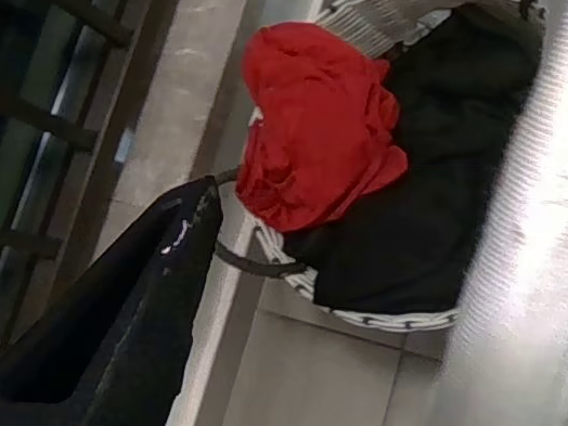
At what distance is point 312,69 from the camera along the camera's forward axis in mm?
663

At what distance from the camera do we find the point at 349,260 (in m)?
0.685

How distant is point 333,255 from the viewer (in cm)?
69.4

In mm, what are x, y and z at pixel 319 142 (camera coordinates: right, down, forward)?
(35, -65, 662)

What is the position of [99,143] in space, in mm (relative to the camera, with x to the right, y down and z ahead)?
(-191, -74, 806)

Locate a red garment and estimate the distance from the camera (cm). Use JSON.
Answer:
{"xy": [310, 121], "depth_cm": 66.3}

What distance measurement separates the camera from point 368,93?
65.9 cm

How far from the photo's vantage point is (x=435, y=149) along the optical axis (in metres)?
0.647

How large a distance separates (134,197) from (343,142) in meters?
0.296

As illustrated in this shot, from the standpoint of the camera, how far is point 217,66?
0.835 m

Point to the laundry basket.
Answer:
[372, 320]

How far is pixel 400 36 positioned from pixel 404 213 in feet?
0.692

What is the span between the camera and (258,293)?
105.4cm

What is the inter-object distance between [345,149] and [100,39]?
345 mm

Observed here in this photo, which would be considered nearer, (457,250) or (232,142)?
(457,250)

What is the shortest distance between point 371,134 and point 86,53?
372mm

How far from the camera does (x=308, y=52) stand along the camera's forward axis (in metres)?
0.668
